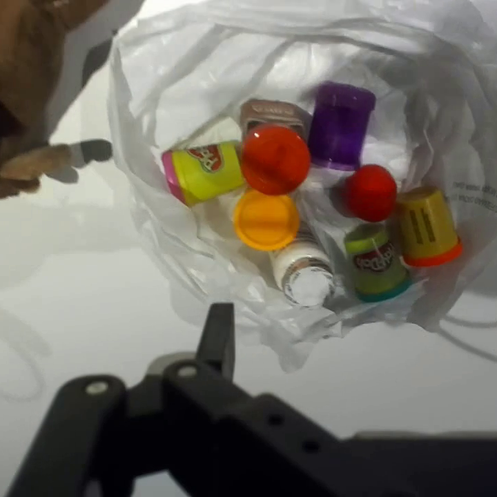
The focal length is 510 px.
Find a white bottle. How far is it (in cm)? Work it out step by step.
Position in the image: (299, 263)
Edges: (287, 246), (324, 303)
Apparent span = √((324 − 287)² + (303 − 246)²) = 68 px
Actual span ≈ 5.2 cm
Depth = focal length × actual span ÷ apparent span = 510 × 5.2 ÷ 68 = 39.0 cm
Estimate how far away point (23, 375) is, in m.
0.508
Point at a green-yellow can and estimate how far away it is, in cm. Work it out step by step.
Position in the image: (382, 281)
Edges: (363, 225), (387, 299)
Apparent span = √((387 − 363)² + (299 − 225)²) = 78 px
Actual span ≈ 6.7 cm
Depth = focal length × actual span ÷ apparent span = 510 × 6.7 ÷ 78 = 43.8 cm
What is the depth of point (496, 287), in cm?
49.3
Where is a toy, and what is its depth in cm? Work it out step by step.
Position in the image: (371, 185)
Edges: (352, 213), (391, 174)
Apparent span = √((391 − 352)² + (213 − 174)²) = 55 px
Actual span ≈ 4.3 cm
Depth = focal length × actual span ÷ apparent span = 510 × 4.3 ÷ 55 = 39.9 cm
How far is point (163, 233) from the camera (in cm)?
38.0
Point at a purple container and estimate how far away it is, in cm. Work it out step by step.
Position in the image: (346, 102)
Edges: (328, 168), (349, 85)
Apparent span = √((349 − 328)² + (168 − 85)²) = 86 px
Actual span ≈ 6.3 cm
Depth = focal length × actual span ÷ apparent span = 510 × 6.3 ÷ 86 = 37.4 cm
